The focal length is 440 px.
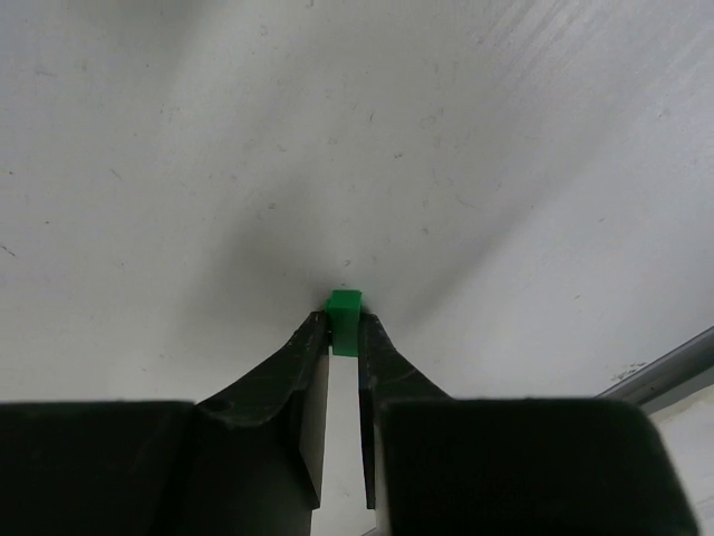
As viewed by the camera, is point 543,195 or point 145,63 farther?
point 543,195

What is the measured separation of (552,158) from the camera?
0.372 ft

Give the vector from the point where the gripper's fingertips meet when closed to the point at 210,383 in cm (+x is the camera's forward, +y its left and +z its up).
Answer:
(2.6, 5.5, -2.8)

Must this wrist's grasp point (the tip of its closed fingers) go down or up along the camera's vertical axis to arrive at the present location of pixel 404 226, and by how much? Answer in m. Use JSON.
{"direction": "up", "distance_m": 0.030}

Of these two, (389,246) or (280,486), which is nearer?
(280,486)

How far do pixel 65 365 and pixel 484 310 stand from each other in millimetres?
160

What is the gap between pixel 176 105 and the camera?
10.4 cm

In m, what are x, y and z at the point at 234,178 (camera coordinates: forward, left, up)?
(0.117, 0.034, 0.026)

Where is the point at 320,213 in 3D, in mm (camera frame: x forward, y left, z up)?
(124, 11, 17)

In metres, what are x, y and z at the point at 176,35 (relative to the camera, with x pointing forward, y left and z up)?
(0.094, 0.040, 0.052)

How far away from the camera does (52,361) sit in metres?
0.166

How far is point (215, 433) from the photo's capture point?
0.042 meters

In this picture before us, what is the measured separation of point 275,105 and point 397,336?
0.089 metres

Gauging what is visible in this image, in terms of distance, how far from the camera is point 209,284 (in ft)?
0.462

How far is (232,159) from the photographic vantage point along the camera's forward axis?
113 mm

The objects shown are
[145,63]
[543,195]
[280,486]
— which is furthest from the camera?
[543,195]

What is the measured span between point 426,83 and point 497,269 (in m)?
0.063

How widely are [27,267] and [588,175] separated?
169mm

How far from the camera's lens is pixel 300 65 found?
99 millimetres

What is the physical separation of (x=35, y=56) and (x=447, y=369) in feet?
0.509

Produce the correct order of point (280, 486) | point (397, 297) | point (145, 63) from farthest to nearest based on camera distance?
point (397, 297) → point (145, 63) → point (280, 486)

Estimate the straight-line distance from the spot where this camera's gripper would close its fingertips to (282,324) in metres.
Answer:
0.022

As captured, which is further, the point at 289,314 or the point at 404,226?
the point at 289,314

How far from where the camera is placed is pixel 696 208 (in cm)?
12.3

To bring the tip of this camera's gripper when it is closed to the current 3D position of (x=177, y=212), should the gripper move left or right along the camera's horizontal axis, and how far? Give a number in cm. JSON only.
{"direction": "left", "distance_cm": 4.6}

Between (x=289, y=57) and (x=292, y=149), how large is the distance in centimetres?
2.2

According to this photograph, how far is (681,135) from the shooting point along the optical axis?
11.0 centimetres
